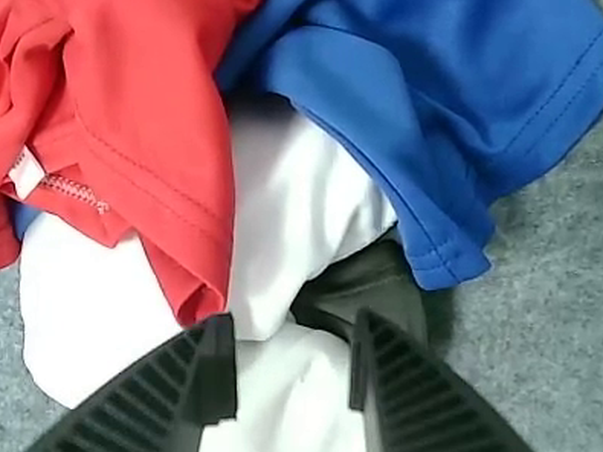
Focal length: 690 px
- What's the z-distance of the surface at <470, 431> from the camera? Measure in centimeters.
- 9.4 cm, roughly.
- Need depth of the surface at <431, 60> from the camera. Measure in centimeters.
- Depth: 25.1 cm.
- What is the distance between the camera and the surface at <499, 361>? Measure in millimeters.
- About 257 mm from the camera.
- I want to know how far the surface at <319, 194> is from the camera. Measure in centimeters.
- 22.2 cm.
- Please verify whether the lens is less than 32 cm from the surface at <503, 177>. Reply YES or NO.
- YES
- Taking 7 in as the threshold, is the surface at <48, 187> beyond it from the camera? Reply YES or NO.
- YES
